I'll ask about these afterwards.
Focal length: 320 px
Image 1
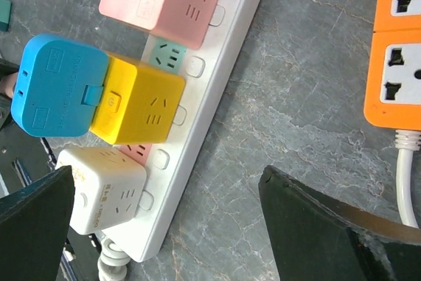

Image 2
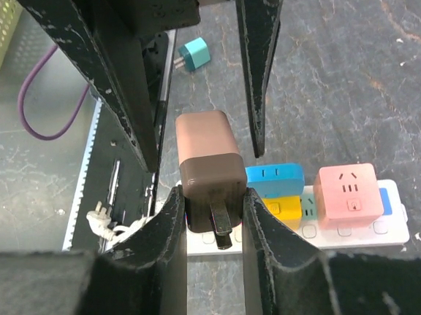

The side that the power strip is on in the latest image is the right.
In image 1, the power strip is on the left.
